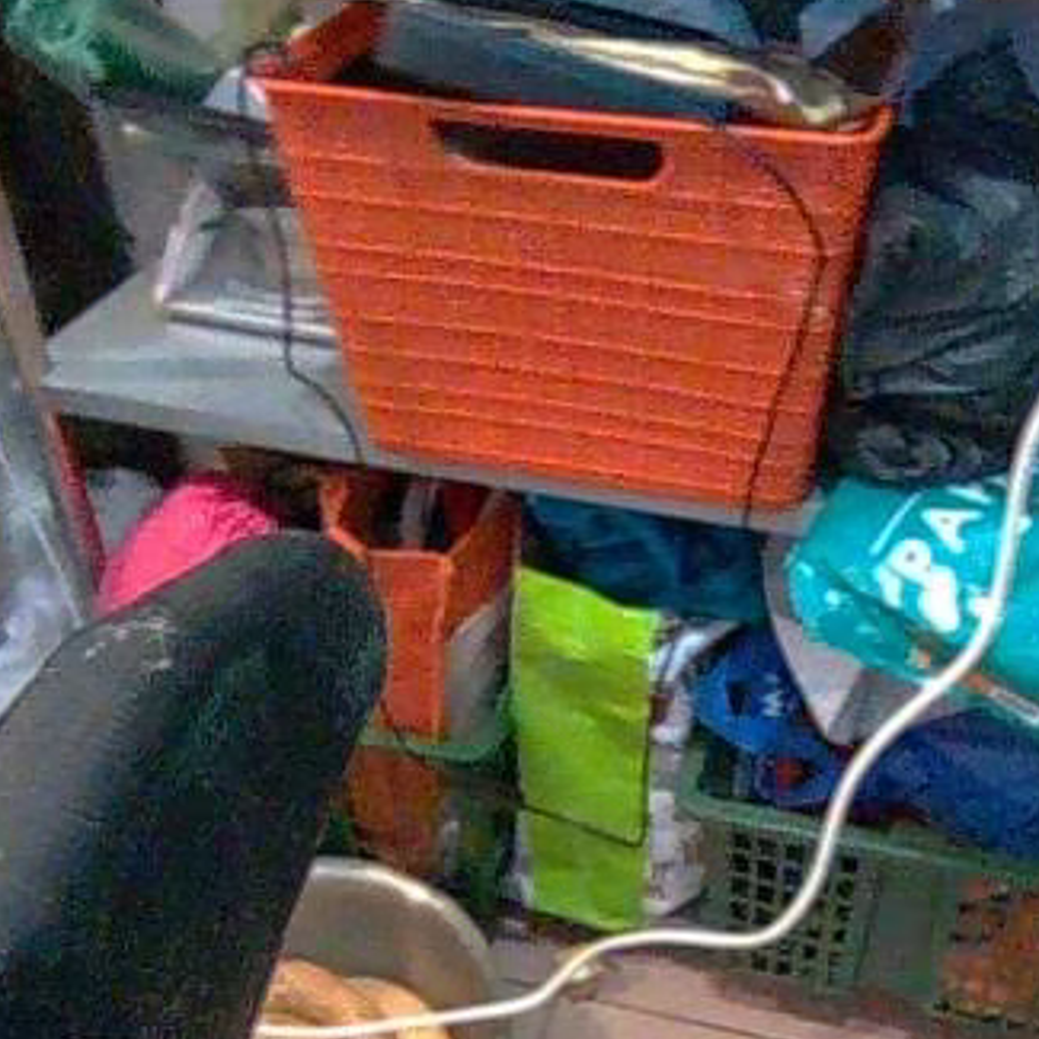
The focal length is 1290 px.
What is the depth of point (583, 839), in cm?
90.6
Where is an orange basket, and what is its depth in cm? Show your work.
Location: (580, 298)
Edge pixels: (301, 212), (840, 322)
Size in pixels = √((840 - 301)² + (322 - 212)²) = 550 px
Actual size ≈ 26.5 cm
Distance = focal length × actual size / size in pixels = 1290 × 26.5 / 550 = 62.2 cm
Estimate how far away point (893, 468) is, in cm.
65.2
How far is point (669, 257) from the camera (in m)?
0.589
